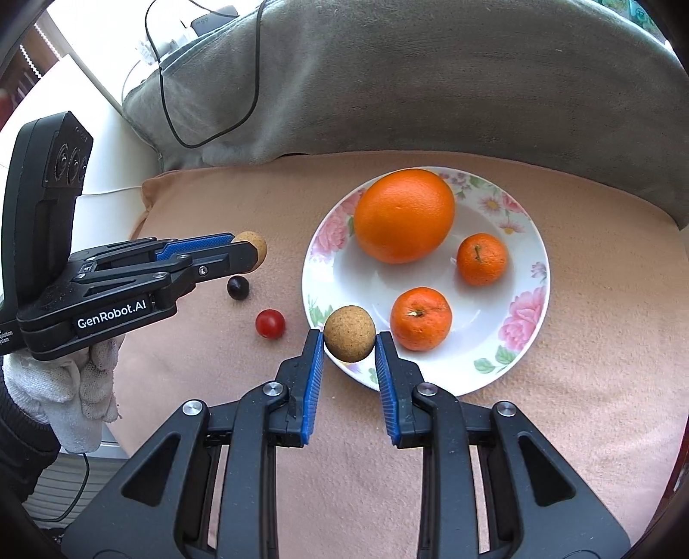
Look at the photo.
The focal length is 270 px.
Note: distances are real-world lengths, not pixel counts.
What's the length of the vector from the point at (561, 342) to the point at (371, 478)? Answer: 17.0 cm
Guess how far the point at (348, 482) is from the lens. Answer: 14.8 cm
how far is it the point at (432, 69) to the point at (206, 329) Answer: 31.3 cm
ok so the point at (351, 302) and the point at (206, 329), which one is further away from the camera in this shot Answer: The point at (206, 329)
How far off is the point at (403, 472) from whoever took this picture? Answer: 14.1 cm
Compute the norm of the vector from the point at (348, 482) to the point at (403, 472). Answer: 4.1 cm
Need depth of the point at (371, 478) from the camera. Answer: 14.5 cm
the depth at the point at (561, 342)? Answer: 14.5 cm
